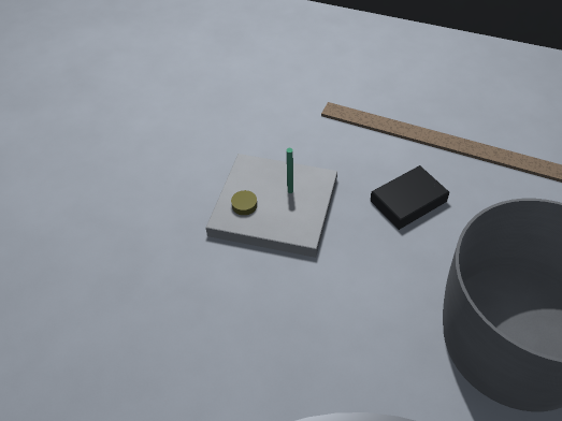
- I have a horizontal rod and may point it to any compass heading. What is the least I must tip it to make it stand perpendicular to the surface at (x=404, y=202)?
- 90 degrees.
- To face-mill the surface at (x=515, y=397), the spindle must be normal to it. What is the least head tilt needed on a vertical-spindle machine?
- 83 degrees.
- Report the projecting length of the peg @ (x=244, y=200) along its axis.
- 0.6 centimetres.
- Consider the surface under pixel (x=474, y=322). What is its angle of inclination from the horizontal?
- 90 degrees.
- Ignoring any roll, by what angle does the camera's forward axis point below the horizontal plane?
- 51 degrees.
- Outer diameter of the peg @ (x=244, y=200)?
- 1.9 centimetres.
